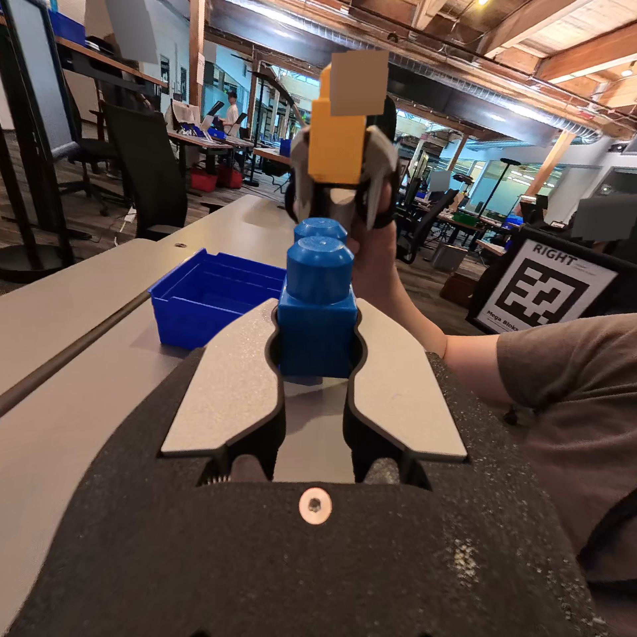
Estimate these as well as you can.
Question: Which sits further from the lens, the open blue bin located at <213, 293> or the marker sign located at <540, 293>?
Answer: I'd go with the marker sign.

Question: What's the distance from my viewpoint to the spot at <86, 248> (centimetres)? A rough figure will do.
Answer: It's 194 centimetres away.

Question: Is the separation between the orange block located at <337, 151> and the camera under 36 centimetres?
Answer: Yes

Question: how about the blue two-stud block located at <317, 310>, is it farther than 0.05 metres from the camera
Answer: Yes

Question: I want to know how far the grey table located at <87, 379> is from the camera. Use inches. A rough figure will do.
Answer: The grey table located at <87, 379> sits about 14 inches away.

